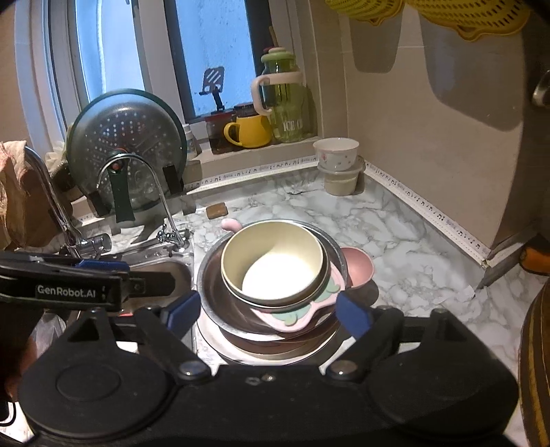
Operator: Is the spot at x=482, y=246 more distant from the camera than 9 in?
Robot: yes
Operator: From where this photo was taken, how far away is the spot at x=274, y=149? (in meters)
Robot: Looks like 0.630 m.
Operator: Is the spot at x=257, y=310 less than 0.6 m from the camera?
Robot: yes
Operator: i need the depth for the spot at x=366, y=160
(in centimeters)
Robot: It's about 60.0 cm away.
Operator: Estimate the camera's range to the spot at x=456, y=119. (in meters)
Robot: Close to 0.284 m.
